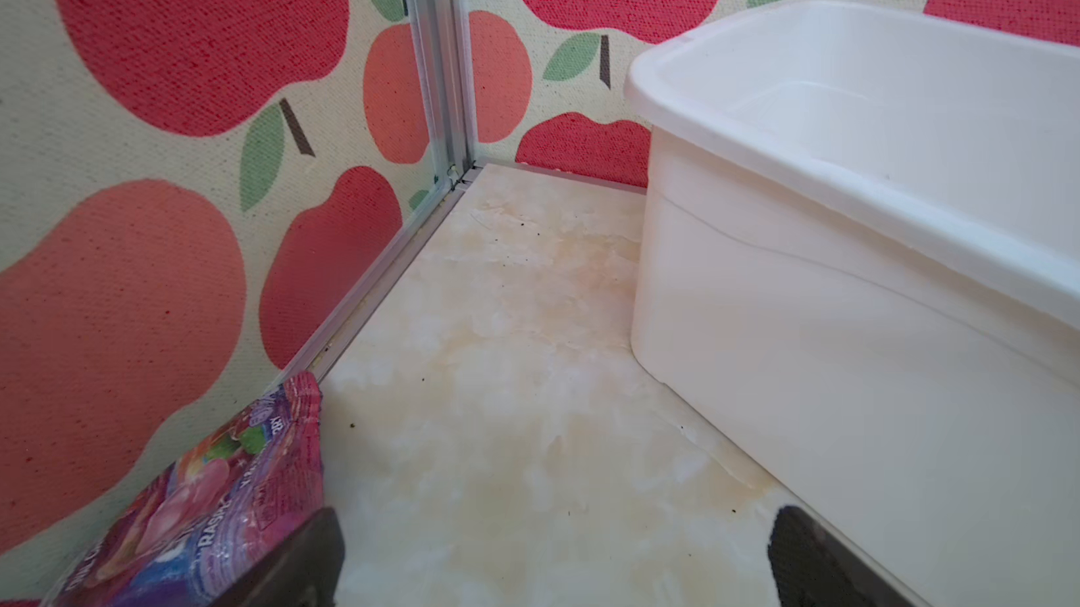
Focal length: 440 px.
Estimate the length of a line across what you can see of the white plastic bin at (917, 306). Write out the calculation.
True size ~ 30.6 cm
Opposite edges: (912, 14), (912, 590)
Size in pixels = 590 - 14 = 576 px
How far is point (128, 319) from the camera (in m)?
0.232
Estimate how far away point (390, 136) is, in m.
0.424
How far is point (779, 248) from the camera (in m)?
0.181
